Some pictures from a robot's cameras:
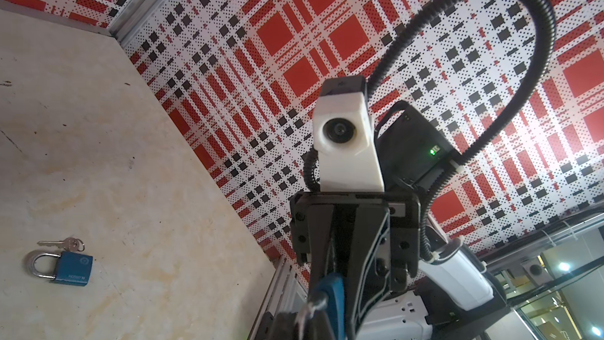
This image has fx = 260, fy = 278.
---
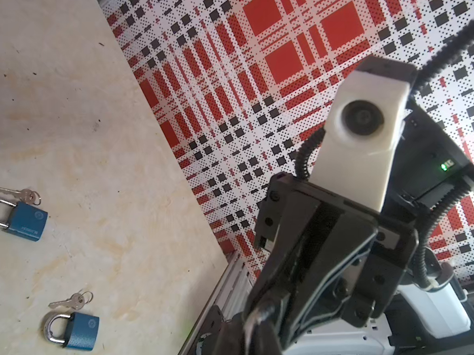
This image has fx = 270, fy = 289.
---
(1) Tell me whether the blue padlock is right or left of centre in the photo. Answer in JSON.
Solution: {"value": "left"}
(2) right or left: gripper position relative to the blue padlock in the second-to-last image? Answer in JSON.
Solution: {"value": "right"}
